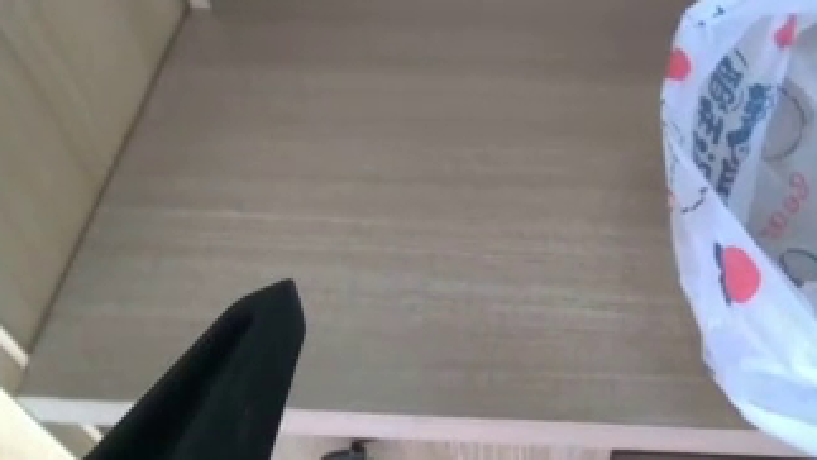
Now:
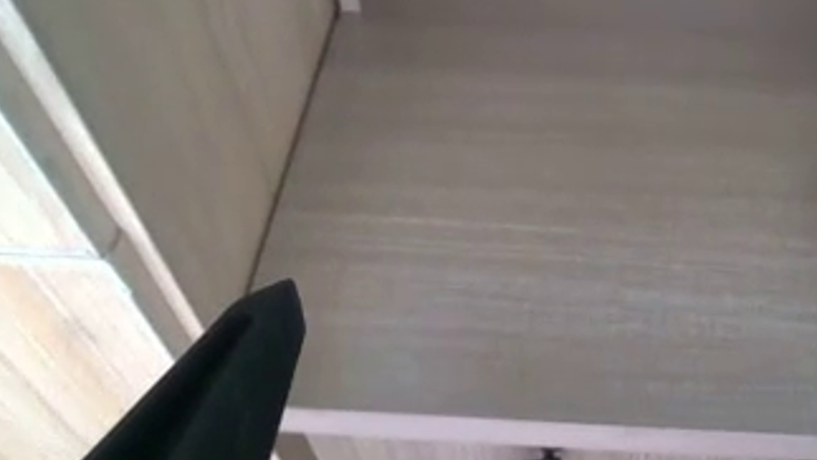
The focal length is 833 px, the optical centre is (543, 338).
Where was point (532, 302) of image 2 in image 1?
[338, 292]
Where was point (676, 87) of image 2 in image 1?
[515, 79]
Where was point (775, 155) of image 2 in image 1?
[604, 145]
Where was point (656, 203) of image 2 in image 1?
[477, 194]
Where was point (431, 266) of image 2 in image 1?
[243, 258]
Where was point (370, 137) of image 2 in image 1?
[202, 132]
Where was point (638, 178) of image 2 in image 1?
[463, 169]
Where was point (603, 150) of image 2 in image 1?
[432, 142]
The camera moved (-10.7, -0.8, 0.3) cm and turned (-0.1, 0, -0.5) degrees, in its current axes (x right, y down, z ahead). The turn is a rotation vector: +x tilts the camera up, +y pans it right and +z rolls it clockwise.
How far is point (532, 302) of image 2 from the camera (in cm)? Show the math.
Same point in image 1: (338, 292)
Lens distortion: small
With the camera's turn undone = (338, 292) rotated by (0.1, 0, 0.5) degrees = (338, 289)
Disparity in x = 338 - 532 = -194 px
Pixels from centre = 338 - 543 = -205 px
Depth = (focal length × move right - pixels from centre × move ahead) / disparity = (833 × (-10.7) - (-205) × 0.3) / (-194) = (-8913.1 - (-61.5)) / (-194) = -8851.6 / (-194) = 45.6 cm
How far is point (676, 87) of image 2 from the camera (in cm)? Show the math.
Same point in image 1: (515, 79)
Lens distortion: small
With the camera's turn undone = (515, 79) rotated by (0.1, 0, 0.5) degrees = (517, 77)
Disparity in x = 517 - 676 = -159 px
Pixels from centre = 517 - 543 = -26 px
Depth = (focal length × move right - pixels from centre × move ahead) / disparity = (833 × (-10.7) - (-26) × 0.3) / (-159) = (-8913.1 - (-7.8)) / (-159) = -8905.3 / (-159) = 56.0 cm
